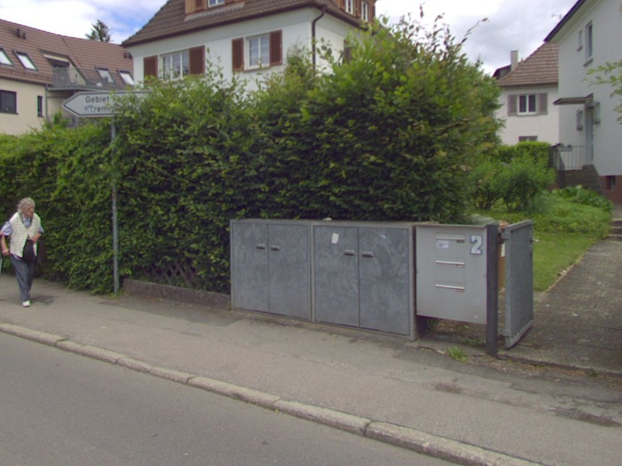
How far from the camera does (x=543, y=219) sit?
47.2 ft

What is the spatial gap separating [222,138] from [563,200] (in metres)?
11.6

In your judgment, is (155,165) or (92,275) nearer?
(155,165)

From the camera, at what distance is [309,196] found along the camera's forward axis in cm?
699

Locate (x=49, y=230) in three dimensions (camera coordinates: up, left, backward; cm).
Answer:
(2, 428, -913)

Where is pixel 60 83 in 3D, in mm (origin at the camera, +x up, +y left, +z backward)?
(9303, 15999, -35065)

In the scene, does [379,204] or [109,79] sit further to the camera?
[109,79]

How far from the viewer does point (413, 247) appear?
573 centimetres

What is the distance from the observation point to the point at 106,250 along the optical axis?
853 centimetres

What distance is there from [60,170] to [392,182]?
5193 mm

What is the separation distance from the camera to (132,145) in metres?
7.93

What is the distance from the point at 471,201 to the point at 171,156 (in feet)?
12.6

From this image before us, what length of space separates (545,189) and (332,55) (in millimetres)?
9482

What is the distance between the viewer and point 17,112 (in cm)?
3269

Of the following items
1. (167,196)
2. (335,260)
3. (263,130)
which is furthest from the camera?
(167,196)

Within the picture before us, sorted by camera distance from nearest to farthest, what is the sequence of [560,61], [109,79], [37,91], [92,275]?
1. [92,275]
2. [560,61]
3. [37,91]
4. [109,79]

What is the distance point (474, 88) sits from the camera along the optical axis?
651 cm

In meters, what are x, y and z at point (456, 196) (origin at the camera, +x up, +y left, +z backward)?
(0.39, -1.55, -6.54)

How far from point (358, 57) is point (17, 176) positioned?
6321 millimetres

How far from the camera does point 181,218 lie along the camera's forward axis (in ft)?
25.3

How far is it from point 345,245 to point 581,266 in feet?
18.5

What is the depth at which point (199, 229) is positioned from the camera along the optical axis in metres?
7.58
